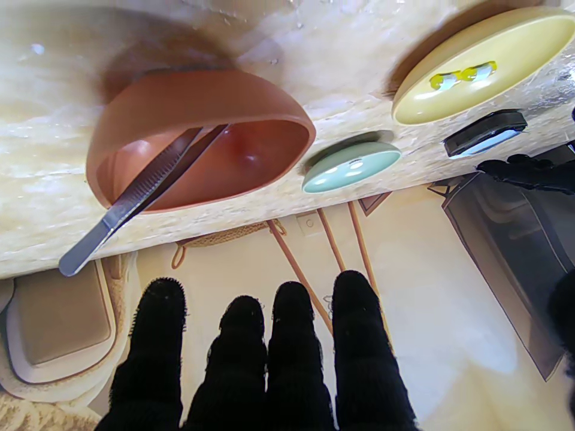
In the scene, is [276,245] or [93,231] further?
[276,245]

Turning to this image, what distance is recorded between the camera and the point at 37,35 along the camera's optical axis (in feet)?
0.335

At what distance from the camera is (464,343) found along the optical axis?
58.7 centimetres

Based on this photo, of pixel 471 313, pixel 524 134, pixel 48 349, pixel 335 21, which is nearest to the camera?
pixel 335 21

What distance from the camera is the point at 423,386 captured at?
529 mm

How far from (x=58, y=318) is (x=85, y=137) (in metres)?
0.327

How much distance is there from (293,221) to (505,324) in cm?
47.9

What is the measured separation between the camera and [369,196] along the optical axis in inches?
25.94

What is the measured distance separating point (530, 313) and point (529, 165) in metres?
0.506

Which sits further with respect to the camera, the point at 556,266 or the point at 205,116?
the point at 556,266

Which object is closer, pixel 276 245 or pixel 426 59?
pixel 426 59

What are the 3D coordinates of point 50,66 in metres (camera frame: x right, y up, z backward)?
(-0.081, 0.051, -0.115)

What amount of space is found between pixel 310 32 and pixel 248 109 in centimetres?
5.3

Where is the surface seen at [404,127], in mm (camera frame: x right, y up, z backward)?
(107, 80, -293)

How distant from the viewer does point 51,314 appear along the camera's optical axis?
394 millimetres

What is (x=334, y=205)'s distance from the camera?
24.50 inches

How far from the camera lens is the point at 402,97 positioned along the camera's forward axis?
18.0cm

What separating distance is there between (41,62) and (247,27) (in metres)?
0.071

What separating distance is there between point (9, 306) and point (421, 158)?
0.543 meters

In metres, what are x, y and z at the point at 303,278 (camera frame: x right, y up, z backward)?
(0.028, -0.107, -0.555)

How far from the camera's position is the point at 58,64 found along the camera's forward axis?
0.377 feet

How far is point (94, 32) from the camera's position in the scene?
0.351ft

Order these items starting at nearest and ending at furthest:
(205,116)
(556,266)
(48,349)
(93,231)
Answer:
(205,116) < (93,231) < (48,349) < (556,266)
